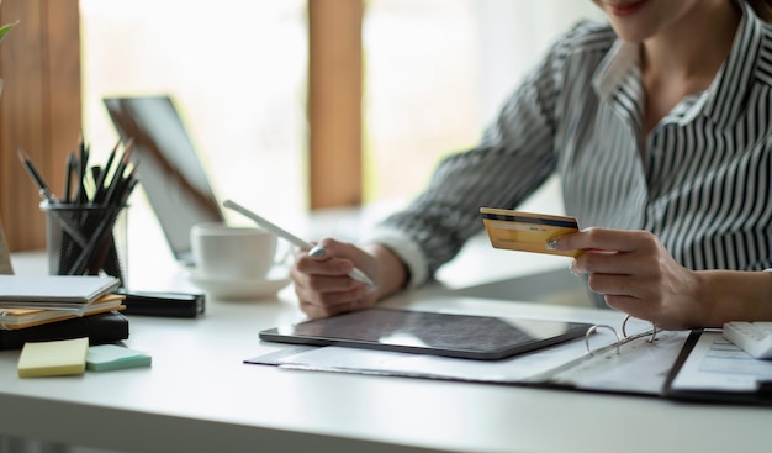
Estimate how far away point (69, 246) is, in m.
1.765
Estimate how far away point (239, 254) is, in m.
1.897
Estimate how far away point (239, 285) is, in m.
1.869
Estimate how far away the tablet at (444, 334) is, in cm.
161.3
